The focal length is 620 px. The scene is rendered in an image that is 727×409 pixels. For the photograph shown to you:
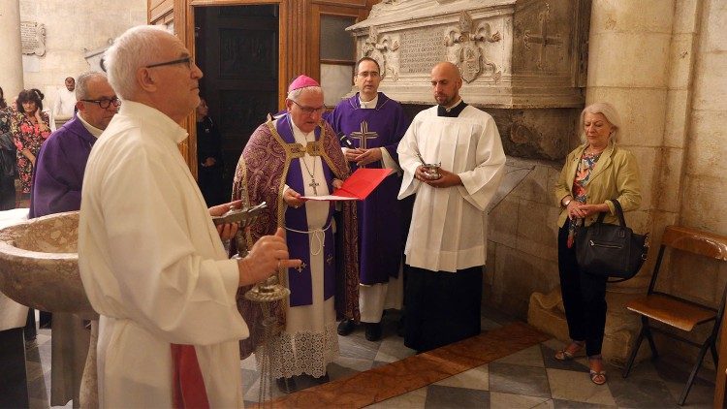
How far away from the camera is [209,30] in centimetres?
743

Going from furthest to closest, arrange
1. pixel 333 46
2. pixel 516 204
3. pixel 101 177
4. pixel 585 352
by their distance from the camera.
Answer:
pixel 333 46, pixel 516 204, pixel 585 352, pixel 101 177

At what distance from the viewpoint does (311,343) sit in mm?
3680

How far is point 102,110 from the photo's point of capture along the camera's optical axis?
340 centimetres

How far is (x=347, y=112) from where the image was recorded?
4.79 metres

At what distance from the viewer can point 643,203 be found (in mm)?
4055

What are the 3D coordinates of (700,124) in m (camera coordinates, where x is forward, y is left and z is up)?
(3.89, -2.10, 0.50)

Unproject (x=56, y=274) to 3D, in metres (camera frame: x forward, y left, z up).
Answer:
(2.11, 1.04, -0.24)

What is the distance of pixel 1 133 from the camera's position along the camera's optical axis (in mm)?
6367

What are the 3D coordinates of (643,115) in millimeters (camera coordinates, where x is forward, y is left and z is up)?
(4000, -1793, 569)

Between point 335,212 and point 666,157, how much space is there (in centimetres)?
217

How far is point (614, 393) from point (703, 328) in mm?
829

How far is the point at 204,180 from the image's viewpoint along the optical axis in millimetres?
7094

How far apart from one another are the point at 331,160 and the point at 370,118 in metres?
1.09

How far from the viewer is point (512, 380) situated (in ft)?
12.5

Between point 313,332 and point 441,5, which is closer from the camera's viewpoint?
point 313,332

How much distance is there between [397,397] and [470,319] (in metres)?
1.05

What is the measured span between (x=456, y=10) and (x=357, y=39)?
4.95 ft

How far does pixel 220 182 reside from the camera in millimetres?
7188

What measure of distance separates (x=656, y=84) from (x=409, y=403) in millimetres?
2528

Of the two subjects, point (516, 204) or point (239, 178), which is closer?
point (239, 178)

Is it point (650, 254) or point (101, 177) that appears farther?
point (650, 254)

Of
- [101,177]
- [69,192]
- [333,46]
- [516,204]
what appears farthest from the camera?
[333,46]
